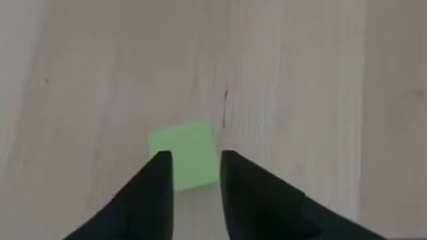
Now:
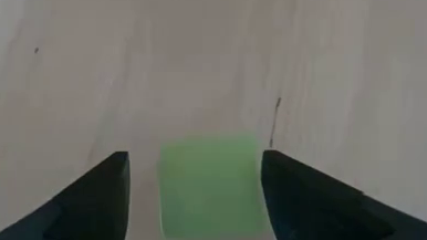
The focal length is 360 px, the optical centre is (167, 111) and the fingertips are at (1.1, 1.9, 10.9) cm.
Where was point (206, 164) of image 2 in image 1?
[178, 143]
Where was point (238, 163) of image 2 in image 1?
[200, 140]
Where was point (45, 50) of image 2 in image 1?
[52, 81]
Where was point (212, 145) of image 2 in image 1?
[181, 130]
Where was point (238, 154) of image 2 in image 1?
[200, 134]
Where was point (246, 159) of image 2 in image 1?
[206, 137]
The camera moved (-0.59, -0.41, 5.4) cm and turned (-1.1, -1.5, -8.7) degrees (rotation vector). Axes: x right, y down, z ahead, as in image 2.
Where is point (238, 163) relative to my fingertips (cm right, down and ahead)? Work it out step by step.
Match in image 1: (200, 140)
Lens distortion: small
With the camera's turn undone = (200, 140) rotated by (1.1, 1.5, 8.7) degrees = (205, 139)
Disparity in x = 205 - 238 = -33 px
Pixels from centre = 205 - 167 = 38 px
Depth = (focal length * move right - pixels from centre * move ahead) / disparity = (360 * (-0.59) - 38 * 5.4) / (-33) = (-212.4 - 205.2) / (-33) = -417.6 / (-33) = 12.7 cm
Right of the camera = (x - centre x) * depth / focal length = (238 - 167) * 12.7 / 360 = 2.5 cm
Down from the camera = (y - centre y) * depth / focal length = (163 - 111) * 12.7 / 360 = 1.8 cm
From the fingertips = (right, down, depth) - fingertips = (2.5, 1.8, 12.7) - (1.1, 1.9, 10.9) = (1.4, -0.1, 1.8) cm
Between the fingers? no
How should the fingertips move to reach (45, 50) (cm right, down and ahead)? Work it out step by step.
Match in image 1: (52, 81)
Lens distortion: small
With the camera's turn undone = (52, 81) rotated by (1.1, 1.5, 8.7) degrees = (68, 58)
Disparity in x = 68 - 45 = 23 px
Pixels from centre = 68 - 167 = -99 px
Depth = (focal length * move right - pixels from centre * move ahead) / disparity = (360 * (-0.59) - (-99) * 5.4) / 23 = (-212.4 - (-534.6)) / 23 = 322.2 / 23 = 14.0 cm
Right of the camera = (x - centre x) * depth / focal length = (45 - 167) * 14.0 / 360 = -4.7 cm
Down from the camera = (y - centre y) * depth / focal length = (50 - 111) * 14.0 / 360 = -2.4 cm
From the fingertips = (right, down, depth) - fingertips = (-4.7, -2.4, 14.0) - (1.1, 1.9, 10.9) = (-5.8, -4.3, 3.1) cm
Between the fingers? no
